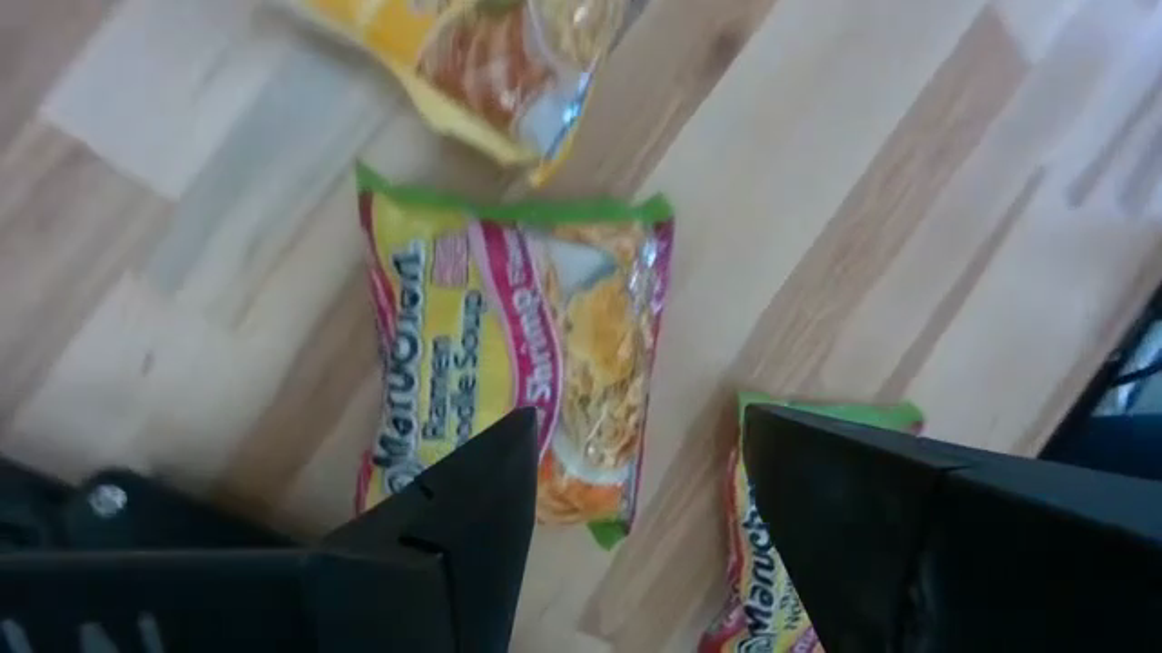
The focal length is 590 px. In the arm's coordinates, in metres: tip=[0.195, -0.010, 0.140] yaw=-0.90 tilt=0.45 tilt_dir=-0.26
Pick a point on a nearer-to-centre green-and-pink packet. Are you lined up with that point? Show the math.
Nearer-to-centre green-and-pink packet: pixel (518, 363)
Where the gripper would land: (517, 366)
Offset right in the picture ~ 0.001 m
Offset up in the picture ~ 0.001 m
Picture right, in the arm's axes = (cos(yaw), sin(yaw)) = (cos(-0.90), sin(-0.90)) = (0.622, -0.783)
Picture up, in the arm's axes = (-sin(yaw), cos(yaw)) = (0.783, 0.622)
Move = offset right * picture right + offset up * picture up = 0.001 * (0.622, -0.783) + 0.001 * (0.783, 0.622) = (0.001, 0.000) m
Target = tip + move = (0.195, -0.010) + (0.001, 0.000) = (0.196, -0.010) m
Length of the move = sqrt(0.001**2 + 0.000**2) = 0.001 m
Lined up (within 0.02 m)? 0.001 < 0.02, so yes
